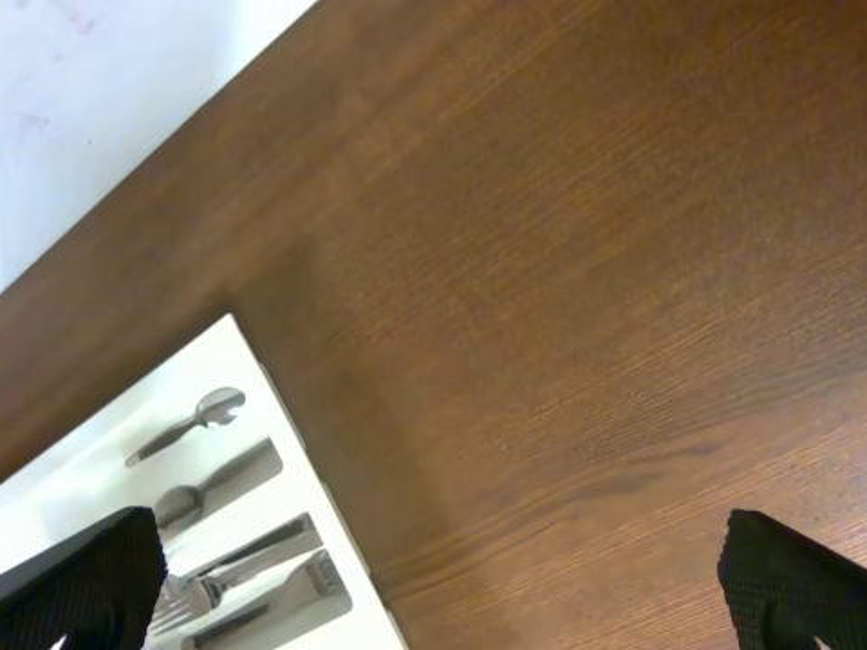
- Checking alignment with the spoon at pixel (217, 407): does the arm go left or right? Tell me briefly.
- Left, as far as I can tell.
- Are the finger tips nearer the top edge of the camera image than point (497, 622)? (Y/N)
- Y.
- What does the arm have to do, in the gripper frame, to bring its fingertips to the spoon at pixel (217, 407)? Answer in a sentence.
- Shift 17.5 centimetres to the left, 18.2 centimetres down and 32.1 centimetres forward.
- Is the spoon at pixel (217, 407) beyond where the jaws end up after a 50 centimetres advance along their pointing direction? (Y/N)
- N
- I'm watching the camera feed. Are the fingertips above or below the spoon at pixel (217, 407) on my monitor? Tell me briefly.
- In the shot, the fingertips are below the spoon at pixel (217, 407).
